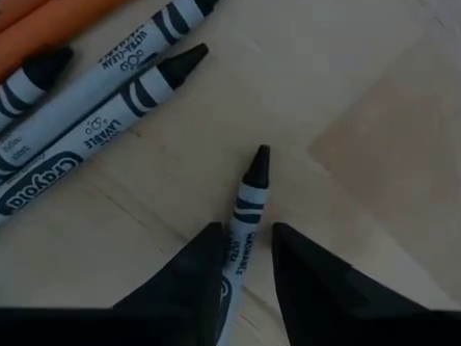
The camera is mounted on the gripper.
Prompt: Relative to my fingertips, how far to the side is the grey-white crayon near (x=184, y=14)?
Response: 1.8 centimeters to the left

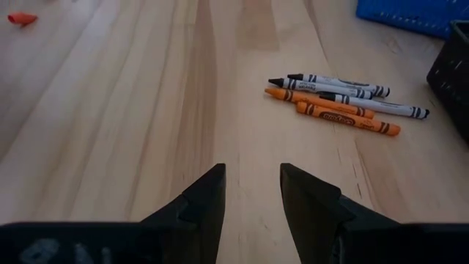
Prompt: Relative to my fingertips, how far to the side is the orange crayon near (x=18, y=17)?
Response: 23.5 centimeters to the left

